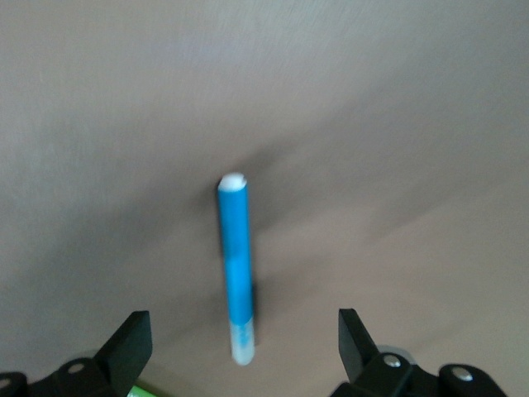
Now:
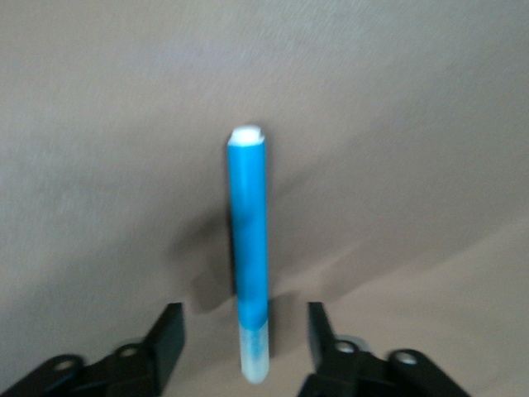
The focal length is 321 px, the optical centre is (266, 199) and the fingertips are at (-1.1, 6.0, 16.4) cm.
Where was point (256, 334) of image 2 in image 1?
[243, 328]
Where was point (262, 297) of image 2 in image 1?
[248, 301]
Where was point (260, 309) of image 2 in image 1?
[246, 310]
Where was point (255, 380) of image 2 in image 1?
[244, 362]
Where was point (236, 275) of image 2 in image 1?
[226, 284]
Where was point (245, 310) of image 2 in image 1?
[233, 310]
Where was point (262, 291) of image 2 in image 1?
[247, 297]
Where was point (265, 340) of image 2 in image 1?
[251, 330]
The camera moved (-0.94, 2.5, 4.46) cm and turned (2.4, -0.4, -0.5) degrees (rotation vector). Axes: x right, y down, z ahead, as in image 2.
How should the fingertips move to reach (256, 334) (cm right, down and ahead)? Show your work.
In image 1: (243, 328)
Lens distortion: small
Corrected for the turn = (243, 328) rotated by (-2.4, 0.4, 0.5) degrees = (244, 344)
Parallax in x = 244 - 256 = -12 px
Pixels from centre = 244 - 266 = -22 px
Depth = (focal length · move right - pixels from centre · move ahead) / parallax = (321 · (-0.94) - (-22) · 4.46) / (-12) = (-301.74 - (-98.12)) / (-12) = -203.62 / (-12) = 17.0 cm
Right of the camera = (x - centre x) · depth / focal length = (256 - 266) · 17.0 / 321 = -0.5 cm
Down from the camera = (y - centre y) · depth / focal length = (334 - 199) · 17.0 / 321 = 7.1 cm
From the fingertips = (right, down, depth) - fingertips = (-0.5, 7.1, 17.0) - (-1.1, 6.0, 16.4) = (0.6, 1.1, 0.6) cm
Is that point where the fingertips would close? maybe
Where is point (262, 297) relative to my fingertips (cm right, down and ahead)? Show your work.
In image 1: (248, 301)
Lens distortion: small
Corrected for the turn = (248, 301) rotated by (-2.4, 0.4, 0.5) degrees = (249, 316)
Parallax in y = 316 - 297 = 19 px
Pixels from centre = 316 - 199 = 117 px
Depth = (focal length · move down - pixels from centre · move ahead) / parallax = (321 · 2.5 - 117 · 4.46) / 19 = (802.5 - 521.82) / 19 = 280.68 / 19 = 14.8 cm
Right of the camera = (x - centre x) · depth / focal length = (262 - 266) · 14.8 / 321 = -0.2 cm
Down from the camera = (y - centre y) · depth / focal length = (297 - 199) · 14.8 / 321 = 4.5 cm
From the fingertips = (right, down, depth) - fingertips = (-0.2, 4.5, 14.8) - (-1.1, 6.0, 16.4) = (0.9, -1.5, -1.6) cm
Is that point where the fingertips would close? maybe
